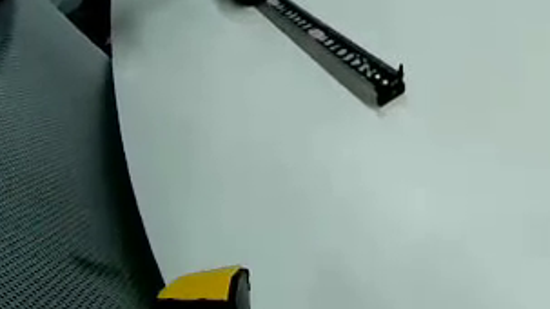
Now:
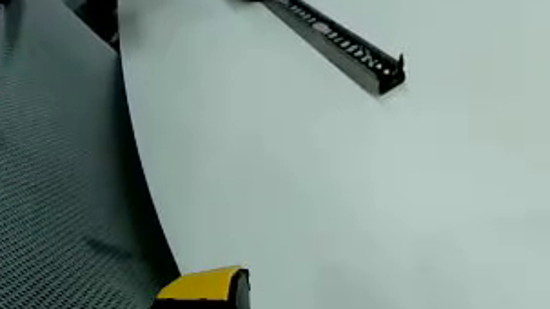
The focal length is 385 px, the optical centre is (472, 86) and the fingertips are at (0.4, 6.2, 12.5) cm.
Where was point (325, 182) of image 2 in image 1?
[321, 197]
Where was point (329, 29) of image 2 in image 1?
[325, 36]
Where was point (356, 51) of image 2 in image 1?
[353, 60]
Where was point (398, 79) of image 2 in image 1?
[397, 90]
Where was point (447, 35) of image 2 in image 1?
[447, 43]
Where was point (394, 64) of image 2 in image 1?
[393, 74]
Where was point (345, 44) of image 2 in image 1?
[342, 52]
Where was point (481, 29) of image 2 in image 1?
[483, 37]
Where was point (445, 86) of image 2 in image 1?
[445, 94]
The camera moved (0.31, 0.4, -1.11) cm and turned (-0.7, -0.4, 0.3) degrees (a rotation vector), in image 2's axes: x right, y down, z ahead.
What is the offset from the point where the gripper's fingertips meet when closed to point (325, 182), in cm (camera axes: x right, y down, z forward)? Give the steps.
Same point in image 1: (321, 197)
Lens distortion: too large to triangulate
Depth by eye ≈ 21.6 cm
Right of the camera ≈ -8.8 cm
Down from the camera ≈ 5.8 cm
From the fingertips = (right, down, depth) − fingertips = (-8.8, 5.8, 21.6) − (0.4, 6.2, 12.5) = (-9.2, -0.4, 9.1) cm
Between the fingers? no
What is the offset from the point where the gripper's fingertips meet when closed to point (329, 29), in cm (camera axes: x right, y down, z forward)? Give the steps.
Same point in image 1: (325, 36)
Lens distortion: small
Corrected for the turn = (325, 36) rotated by (0.7, 0.4, -0.3) degrees = (328, 32)
Parallax in y = 32 − 29 = 3 px, too small to triangulate
Depth by eye ≈ 31.8 cm
Right of the camera ≈ -12.5 cm
Down from the camera ≈ -4.9 cm
From the fingertips = (right, down, depth) − fingertips = (-12.5, -4.9, 31.8) − (0.4, 6.2, 12.5) = (-12.9, -11.1, 19.3) cm
Between the fingers? no
